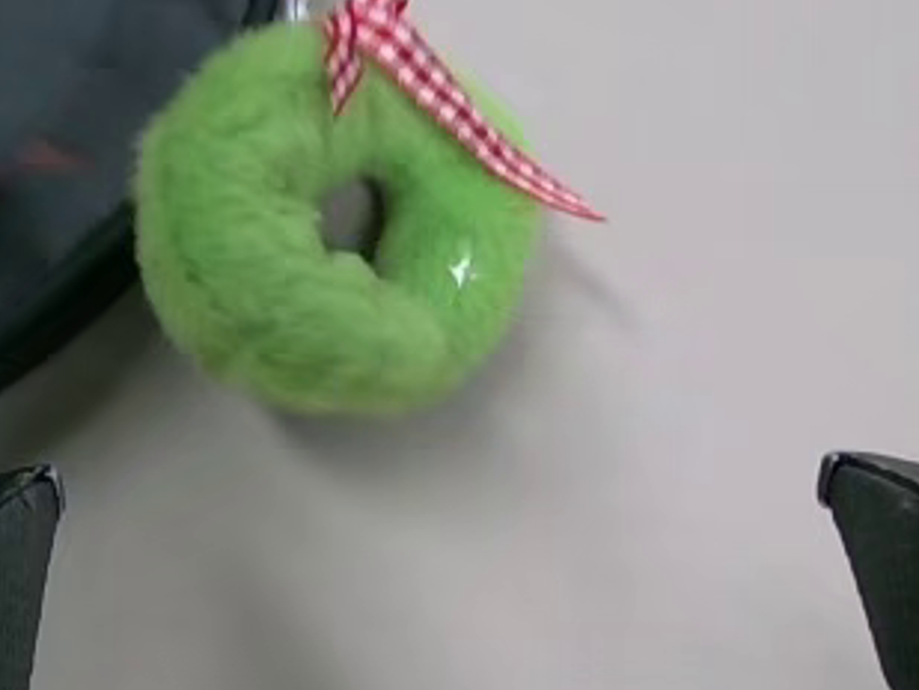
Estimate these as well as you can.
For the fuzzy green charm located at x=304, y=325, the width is 57 mm.
